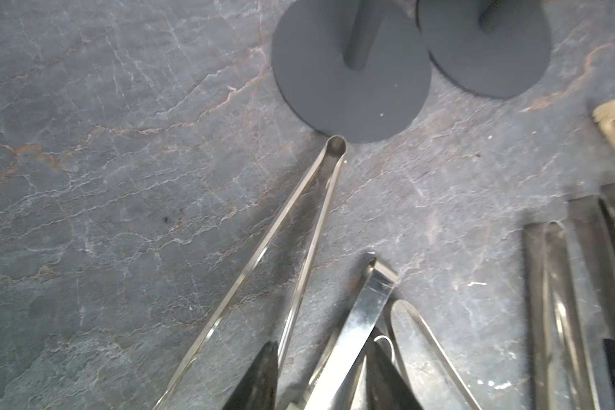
Q: Please give the horizontal and the vertical move that line up the jaws with the dark rack @ [349, 75].
A: 1.0 inches right, then 3.7 inches up
Q: How far ahead along the tool axis is the dark rack @ [349, 75] from the TCP?
A: 6.8 inches
